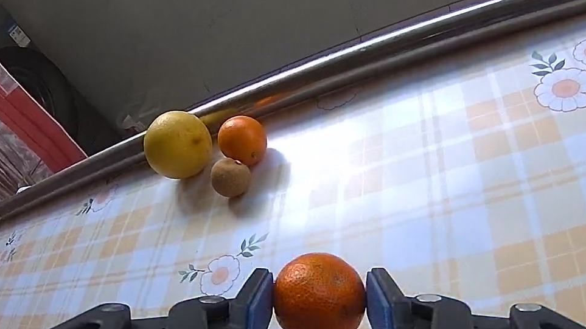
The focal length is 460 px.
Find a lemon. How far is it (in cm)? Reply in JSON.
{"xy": [175, 140], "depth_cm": 33.9}
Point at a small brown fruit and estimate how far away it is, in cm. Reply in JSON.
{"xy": [229, 176], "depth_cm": 30.7}
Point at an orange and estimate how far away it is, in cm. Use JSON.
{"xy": [317, 294], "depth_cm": 12.4}
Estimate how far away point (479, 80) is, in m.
0.277
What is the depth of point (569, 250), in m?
0.175
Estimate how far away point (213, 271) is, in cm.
28.1
